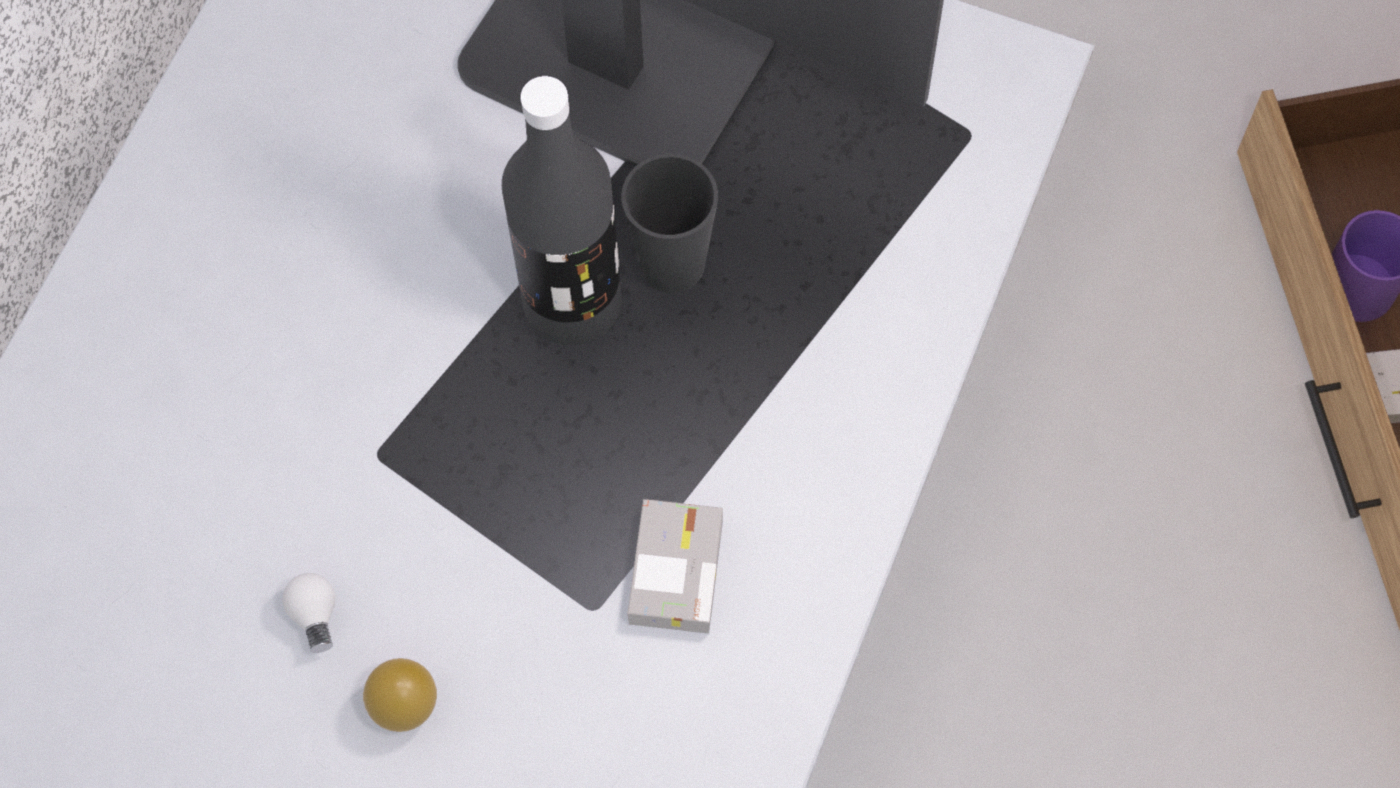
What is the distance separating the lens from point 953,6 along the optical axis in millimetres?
1850

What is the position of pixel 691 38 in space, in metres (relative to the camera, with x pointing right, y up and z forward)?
(-0.007, 0.286, 1.828)

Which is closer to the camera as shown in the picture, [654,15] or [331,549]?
[331,549]

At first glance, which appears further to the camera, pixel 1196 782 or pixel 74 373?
pixel 1196 782

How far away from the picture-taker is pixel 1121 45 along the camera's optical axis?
8.624 ft

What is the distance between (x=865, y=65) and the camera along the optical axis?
165.3cm

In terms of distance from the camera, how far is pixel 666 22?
183.4 cm

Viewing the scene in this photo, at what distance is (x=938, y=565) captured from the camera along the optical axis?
2.377 m

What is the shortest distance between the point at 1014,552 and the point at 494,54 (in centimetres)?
86.5

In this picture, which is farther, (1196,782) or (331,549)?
(1196,782)

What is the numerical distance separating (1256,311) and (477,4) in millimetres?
1041

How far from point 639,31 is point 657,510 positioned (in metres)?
0.385

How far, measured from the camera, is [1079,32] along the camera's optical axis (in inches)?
103.79

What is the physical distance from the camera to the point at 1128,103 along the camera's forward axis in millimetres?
2598

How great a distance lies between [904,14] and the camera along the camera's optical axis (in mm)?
1570

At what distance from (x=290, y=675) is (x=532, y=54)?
536mm

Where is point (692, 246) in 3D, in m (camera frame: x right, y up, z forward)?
(-0.005, 0.108, 1.668)

